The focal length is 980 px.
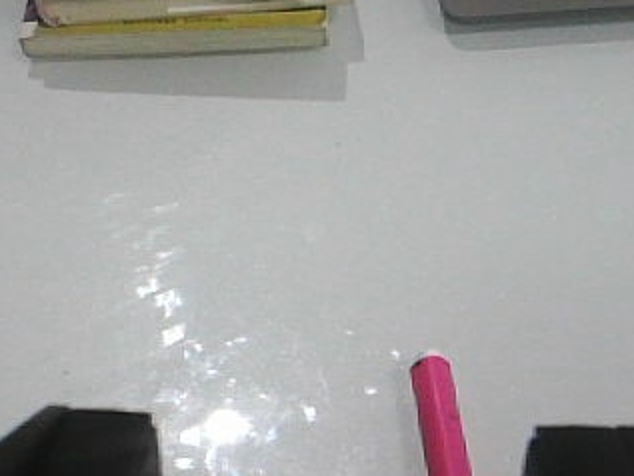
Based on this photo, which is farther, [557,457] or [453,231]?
[453,231]

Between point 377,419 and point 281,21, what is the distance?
222 millimetres

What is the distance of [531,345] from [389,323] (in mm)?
57

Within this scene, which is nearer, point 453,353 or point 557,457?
point 557,457

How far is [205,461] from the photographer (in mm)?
358

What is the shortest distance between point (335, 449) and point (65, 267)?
0.469ft

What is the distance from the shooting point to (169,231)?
0.429 metres

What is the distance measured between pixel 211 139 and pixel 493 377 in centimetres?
17.9

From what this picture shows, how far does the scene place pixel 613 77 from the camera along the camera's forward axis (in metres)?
0.484

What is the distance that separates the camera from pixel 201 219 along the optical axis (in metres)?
0.434

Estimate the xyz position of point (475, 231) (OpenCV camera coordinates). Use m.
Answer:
(0.069, -0.003, 0.424)

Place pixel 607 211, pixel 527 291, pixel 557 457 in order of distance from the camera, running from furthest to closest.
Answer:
pixel 607 211 → pixel 527 291 → pixel 557 457

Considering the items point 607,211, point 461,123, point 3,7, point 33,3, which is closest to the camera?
point 607,211

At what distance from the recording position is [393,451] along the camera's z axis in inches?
14.06

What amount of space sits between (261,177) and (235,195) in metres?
0.016

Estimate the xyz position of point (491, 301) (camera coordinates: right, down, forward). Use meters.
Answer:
(0.071, 0.026, 0.399)

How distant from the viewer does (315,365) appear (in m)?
0.382

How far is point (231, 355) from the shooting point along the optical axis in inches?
15.24

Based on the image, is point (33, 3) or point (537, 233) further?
point (33, 3)

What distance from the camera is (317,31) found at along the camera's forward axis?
0.494 meters

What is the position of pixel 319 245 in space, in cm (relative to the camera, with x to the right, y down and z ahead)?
(0.1, 0.3, 42.1)

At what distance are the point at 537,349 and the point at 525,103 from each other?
143 mm

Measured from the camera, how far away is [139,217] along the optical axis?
43.5cm
